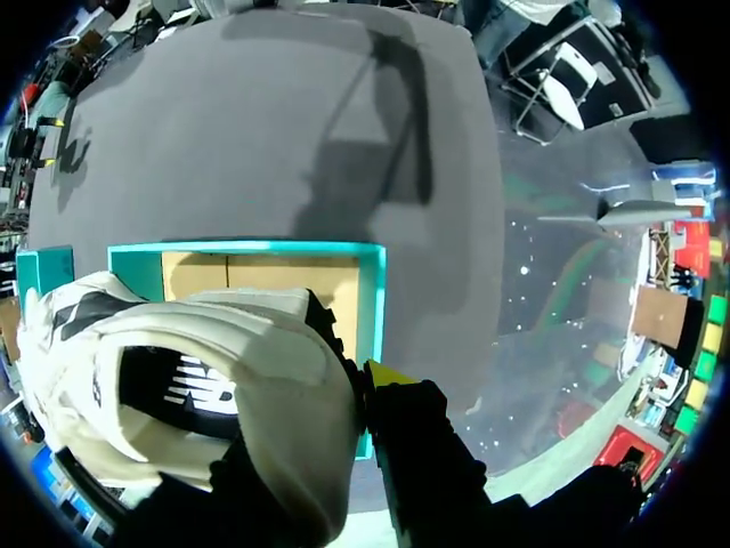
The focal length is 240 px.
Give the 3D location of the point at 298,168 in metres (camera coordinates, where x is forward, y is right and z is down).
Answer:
(0.352, -0.093, -0.167)

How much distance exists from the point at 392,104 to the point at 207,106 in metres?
0.354

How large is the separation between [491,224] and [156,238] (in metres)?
0.632

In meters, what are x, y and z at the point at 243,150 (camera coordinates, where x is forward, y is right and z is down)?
(0.336, -0.189, -0.206)

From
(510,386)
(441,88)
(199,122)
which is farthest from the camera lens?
(510,386)

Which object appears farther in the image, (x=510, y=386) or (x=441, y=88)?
(x=510, y=386)

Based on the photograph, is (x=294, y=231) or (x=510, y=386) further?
(x=510, y=386)

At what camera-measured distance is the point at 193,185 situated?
1.086 ft

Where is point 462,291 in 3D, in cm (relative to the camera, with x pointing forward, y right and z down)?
(41.0, 19.3, 3.4)

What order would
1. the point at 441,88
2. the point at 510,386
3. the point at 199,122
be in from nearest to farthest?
the point at 199,122 < the point at 441,88 < the point at 510,386

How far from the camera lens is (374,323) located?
0.258 meters

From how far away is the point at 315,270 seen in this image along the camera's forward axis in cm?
36.8

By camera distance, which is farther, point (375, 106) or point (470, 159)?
point (470, 159)

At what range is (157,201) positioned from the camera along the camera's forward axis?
32.3 centimetres

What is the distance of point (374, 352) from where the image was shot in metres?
0.256

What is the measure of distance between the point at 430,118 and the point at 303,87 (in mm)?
239

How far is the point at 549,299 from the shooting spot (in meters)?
1.297

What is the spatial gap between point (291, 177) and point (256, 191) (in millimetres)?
61

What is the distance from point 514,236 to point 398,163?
122.5 cm

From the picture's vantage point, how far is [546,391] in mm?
1370

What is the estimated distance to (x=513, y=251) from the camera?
48.15 inches

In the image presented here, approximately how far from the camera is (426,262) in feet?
1.295

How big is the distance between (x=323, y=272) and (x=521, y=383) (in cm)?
176.6
